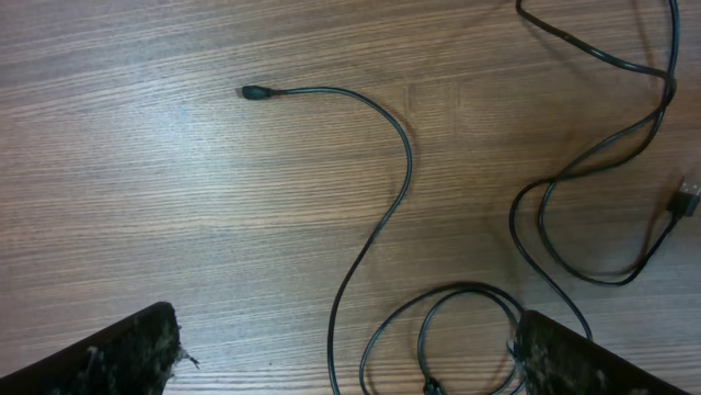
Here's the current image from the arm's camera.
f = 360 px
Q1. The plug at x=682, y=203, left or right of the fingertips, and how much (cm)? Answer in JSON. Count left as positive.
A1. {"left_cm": -25.5}

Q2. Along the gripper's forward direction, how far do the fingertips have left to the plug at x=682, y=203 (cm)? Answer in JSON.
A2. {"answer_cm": 17.1}

